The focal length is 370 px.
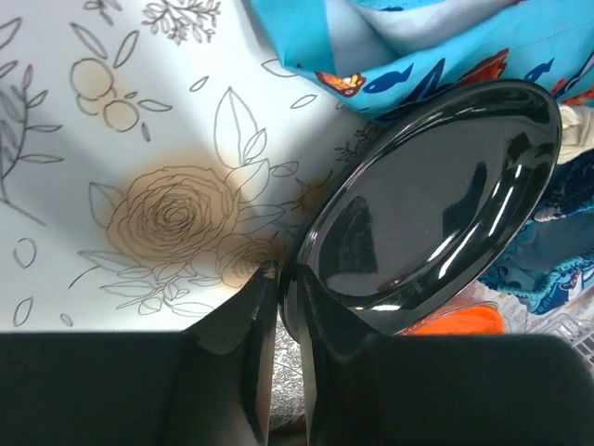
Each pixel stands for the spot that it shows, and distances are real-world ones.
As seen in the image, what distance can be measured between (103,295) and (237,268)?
0.162 ft

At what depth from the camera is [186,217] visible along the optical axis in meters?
0.122

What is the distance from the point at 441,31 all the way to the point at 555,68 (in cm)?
8.3

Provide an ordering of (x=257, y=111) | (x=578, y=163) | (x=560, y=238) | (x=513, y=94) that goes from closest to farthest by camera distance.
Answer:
1. (x=257, y=111)
2. (x=513, y=94)
3. (x=578, y=163)
4. (x=560, y=238)

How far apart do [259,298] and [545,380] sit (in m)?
0.078

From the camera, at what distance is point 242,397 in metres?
0.060

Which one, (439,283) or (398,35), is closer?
(398,35)

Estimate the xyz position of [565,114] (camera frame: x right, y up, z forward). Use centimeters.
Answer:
(11.8, 4.8, 15.4)

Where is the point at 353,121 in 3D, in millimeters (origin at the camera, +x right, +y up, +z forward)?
(22, 37, 128)

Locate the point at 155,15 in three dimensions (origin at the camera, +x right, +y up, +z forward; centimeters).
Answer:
(-3.1, 4.9, 8.3)

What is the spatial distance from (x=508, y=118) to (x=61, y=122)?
6.26 inches

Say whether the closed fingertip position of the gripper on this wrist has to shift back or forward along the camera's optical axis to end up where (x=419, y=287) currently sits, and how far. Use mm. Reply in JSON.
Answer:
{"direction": "forward", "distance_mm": 58}

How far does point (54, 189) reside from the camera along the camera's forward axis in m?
0.097

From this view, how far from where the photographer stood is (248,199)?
0.129m

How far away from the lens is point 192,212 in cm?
12.2

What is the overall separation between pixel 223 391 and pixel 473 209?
17.3 cm

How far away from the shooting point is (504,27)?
0.120m

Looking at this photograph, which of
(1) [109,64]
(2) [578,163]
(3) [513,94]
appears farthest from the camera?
(2) [578,163]

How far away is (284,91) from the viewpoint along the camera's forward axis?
11.0cm

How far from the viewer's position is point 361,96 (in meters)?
0.105

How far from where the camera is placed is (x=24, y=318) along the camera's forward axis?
117 mm

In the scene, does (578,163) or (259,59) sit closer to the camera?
(259,59)

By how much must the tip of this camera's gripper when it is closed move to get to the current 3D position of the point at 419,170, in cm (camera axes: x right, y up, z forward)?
(5.5, 4.1, 0.2)

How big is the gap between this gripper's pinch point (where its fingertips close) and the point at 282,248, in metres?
0.010

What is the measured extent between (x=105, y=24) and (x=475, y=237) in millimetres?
191

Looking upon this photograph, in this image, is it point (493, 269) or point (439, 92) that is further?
point (493, 269)

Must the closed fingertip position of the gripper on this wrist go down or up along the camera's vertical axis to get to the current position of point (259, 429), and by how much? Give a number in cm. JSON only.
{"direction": "down", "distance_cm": 3.2}
